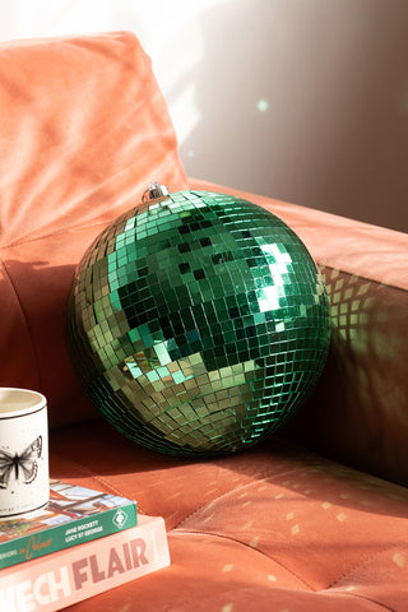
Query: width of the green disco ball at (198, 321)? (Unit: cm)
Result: 28.0
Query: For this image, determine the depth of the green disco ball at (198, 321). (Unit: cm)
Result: 131.0
